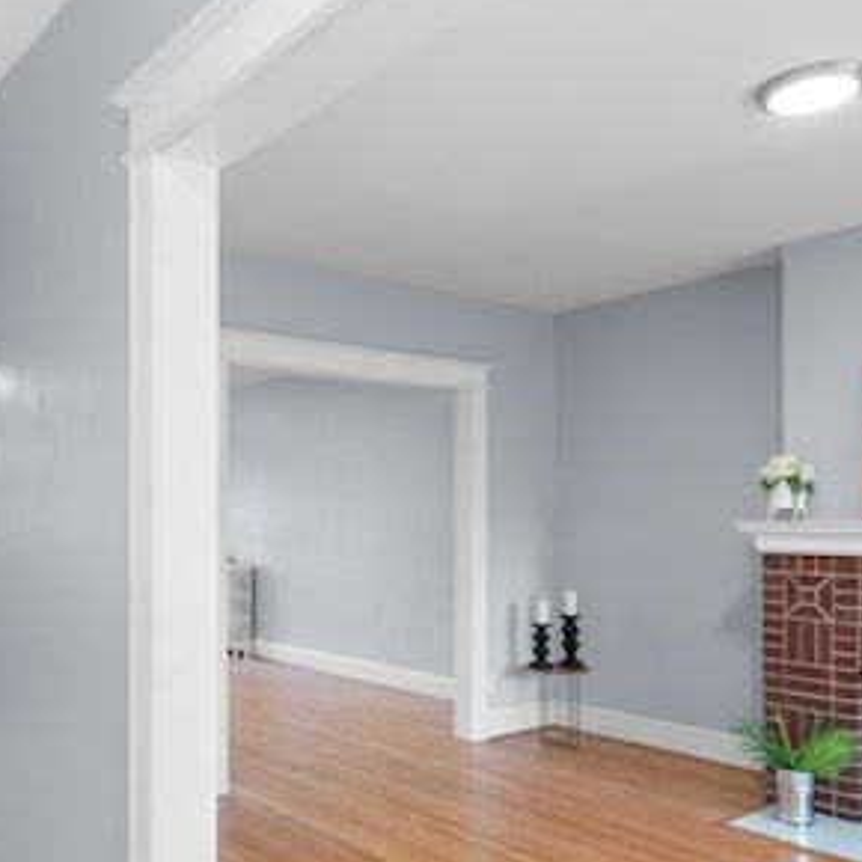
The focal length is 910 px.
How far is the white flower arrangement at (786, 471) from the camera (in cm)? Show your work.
Edge pixels: (757, 473), (815, 473)
Actual size ≈ 24.8 cm
Apparent size = 815 - 757 = 58 px
Distance from the camera = focal length · actual size / apparent size = 910 · 24.8 / 58 = 389.1 cm
